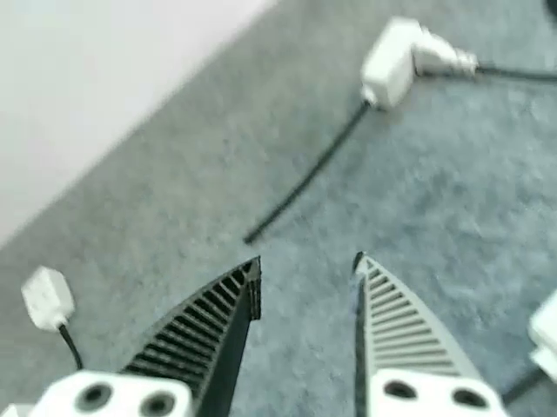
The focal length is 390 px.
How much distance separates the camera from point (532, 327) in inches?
6.10

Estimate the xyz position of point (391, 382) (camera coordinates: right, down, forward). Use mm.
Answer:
(22, 33, 75)

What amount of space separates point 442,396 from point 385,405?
0.011 m

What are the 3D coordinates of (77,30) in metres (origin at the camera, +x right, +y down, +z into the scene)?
(-0.182, -0.160, 0.356)

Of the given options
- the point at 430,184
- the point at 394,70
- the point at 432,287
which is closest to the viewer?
the point at 432,287

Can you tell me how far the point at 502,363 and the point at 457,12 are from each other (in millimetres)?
236

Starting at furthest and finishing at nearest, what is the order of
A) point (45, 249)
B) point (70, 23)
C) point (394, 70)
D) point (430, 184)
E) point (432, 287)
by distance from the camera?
point (45, 249) → point (70, 23) → point (394, 70) → point (430, 184) → point (432, 287)

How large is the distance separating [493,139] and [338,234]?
101mm

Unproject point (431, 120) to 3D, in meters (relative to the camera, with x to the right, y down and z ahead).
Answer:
(0.095, -0.054, 0.245)

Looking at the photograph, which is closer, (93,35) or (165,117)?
(93,35)

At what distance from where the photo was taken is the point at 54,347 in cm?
31.1

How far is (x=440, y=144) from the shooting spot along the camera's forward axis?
233mm

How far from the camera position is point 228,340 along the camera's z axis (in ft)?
0.321

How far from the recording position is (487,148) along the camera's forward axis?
0.713 feet

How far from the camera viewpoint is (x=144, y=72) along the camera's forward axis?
40.3 centimetres

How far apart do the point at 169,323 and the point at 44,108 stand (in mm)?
370

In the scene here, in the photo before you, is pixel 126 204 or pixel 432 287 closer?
pixel 432 287

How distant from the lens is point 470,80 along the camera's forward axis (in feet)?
0.805

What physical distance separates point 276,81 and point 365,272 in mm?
263

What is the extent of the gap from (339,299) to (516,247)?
9.0 centimetres

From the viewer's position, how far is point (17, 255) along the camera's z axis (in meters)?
0.414

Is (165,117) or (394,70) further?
(165,117)

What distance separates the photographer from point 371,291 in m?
0.108
